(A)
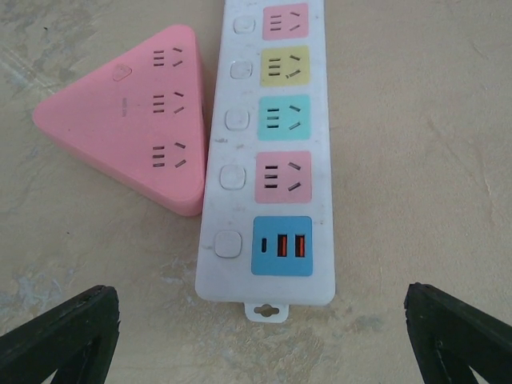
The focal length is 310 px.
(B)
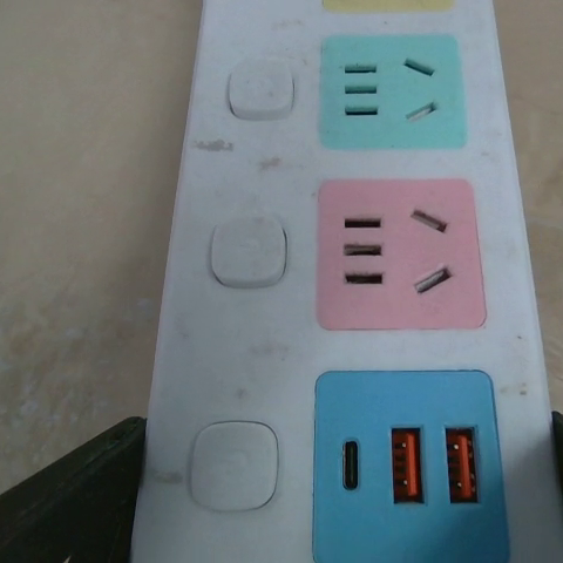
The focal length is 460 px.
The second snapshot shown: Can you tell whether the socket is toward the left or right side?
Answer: right
